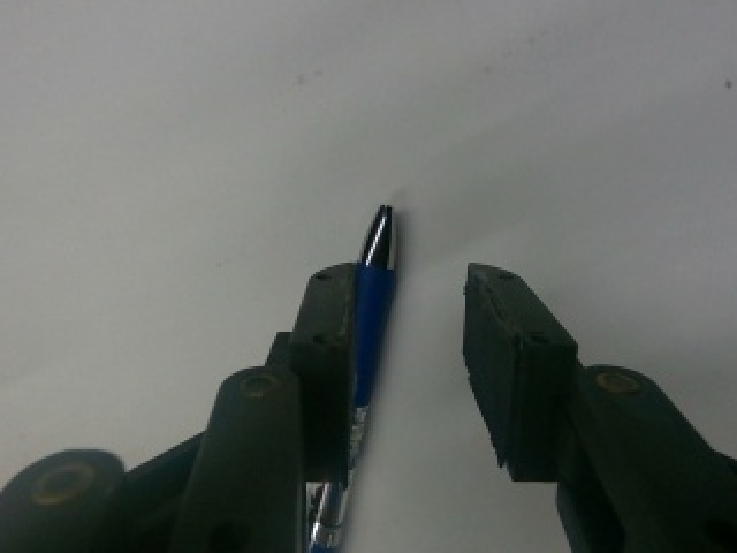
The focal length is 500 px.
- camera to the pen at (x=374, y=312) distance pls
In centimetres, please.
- ~13.4 cm
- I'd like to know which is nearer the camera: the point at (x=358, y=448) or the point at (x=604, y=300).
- the point at (x=604, y=300)
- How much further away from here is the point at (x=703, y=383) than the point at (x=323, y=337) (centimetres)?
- ~4.7 cm
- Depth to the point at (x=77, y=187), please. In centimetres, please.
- ~16.9 cm
